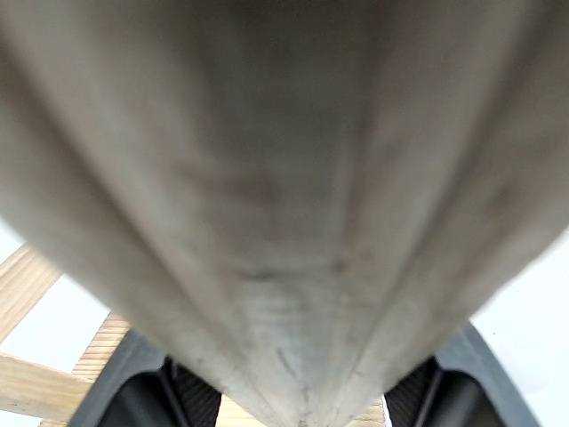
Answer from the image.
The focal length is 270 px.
In camera coordinates, the spot at (x=523, y=358) has a depth of 21cm.
From the viewpoint of this photo, the spot at (x=227, y=279) is 5cm away.
In camera coordinates, the spot at (x=271, y=66) has a depth of 3cm.
The spot at (x=365, y=85) sits 3cm from the camera.
The spot at (x=112, y=211) sits 4cm from the camera.
From the viewpoint of this photo, the spot at (x=211, y=116) is 4cm away.
The straight-line distance between the spot at (x=101, y=92) and the spot at (x=365, y=85) is 4cm.
The depth of the spot at (x=101, y=92) is 4cm.
